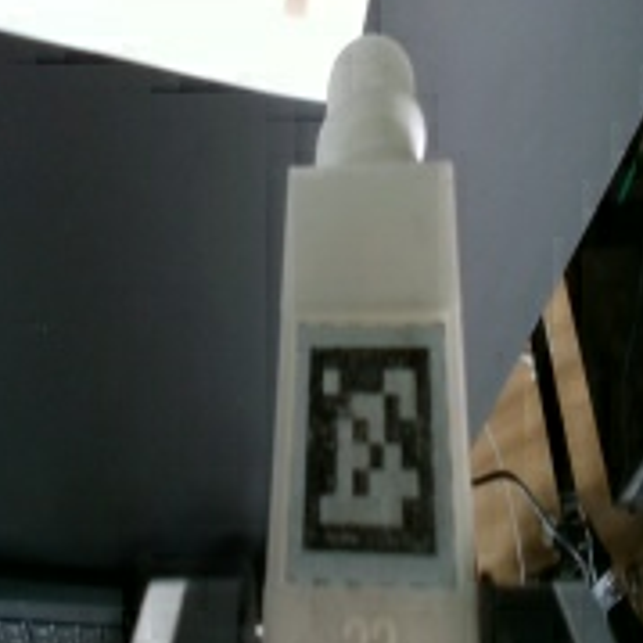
What is the Euclidean distance between pixel (235,479) and pixel (19,317), in centimetres? Answer: 15.7 centimetres
Find the distance between pixel (26,447) and the camera. Measure in centimetres. Answer: 37.3 centimetres
Estimate, in the real 3D scene, the distance from pixel (590,386) to pixel (378,1). Measure in centimetres. Answer: 120.9 centimetres
how far away is pixel (19,317) from the camera in this shot
Measure in centimetres. Answer: 31.1 centimetres
How far away does pixel (378,1) sit from the point where this was shot, in centimetres? Answer: 22.8 centimetres
Please report the distance between the lens and pixel (580,307). Measure in centimetres. Answer: 134.1 centimetres
What's the range from the camera to pixel (123,116), in centimetres? Answer: 24.9 centimetres
Is pixel (590,386) in front of pixel (235,479), as seen from the camera? Write 1 for yes and 0 for no. Answer: 0
